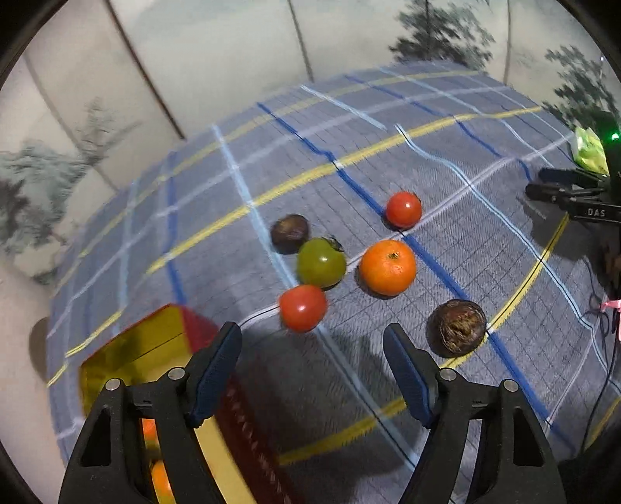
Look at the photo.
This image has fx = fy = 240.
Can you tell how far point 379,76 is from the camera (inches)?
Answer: ~15.7 inches
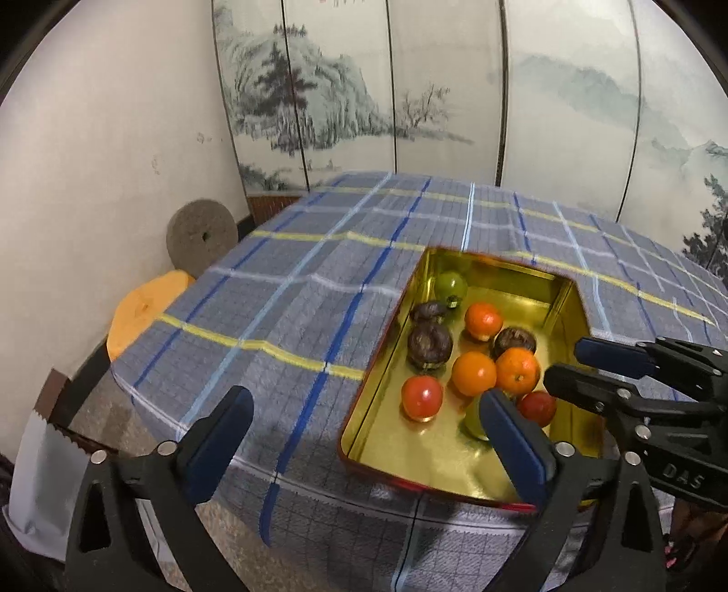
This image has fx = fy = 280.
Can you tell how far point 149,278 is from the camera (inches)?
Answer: ~45.7 inches
